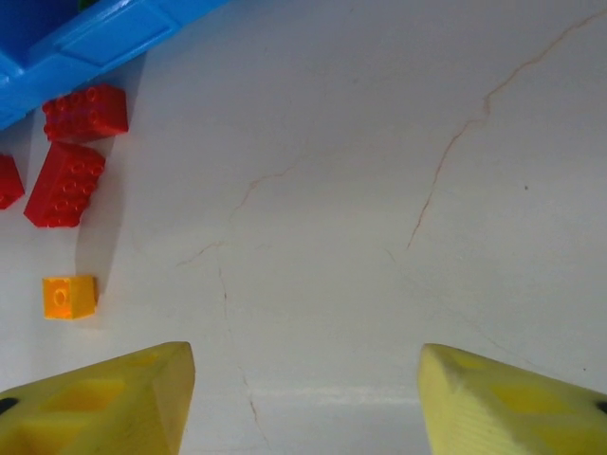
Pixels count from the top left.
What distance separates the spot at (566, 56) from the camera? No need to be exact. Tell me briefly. 17 centimetres from the camera.
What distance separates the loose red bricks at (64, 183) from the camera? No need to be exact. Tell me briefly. 27 centimetres from the camera.
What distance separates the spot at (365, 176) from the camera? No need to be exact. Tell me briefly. 21 centimetres from the camera.
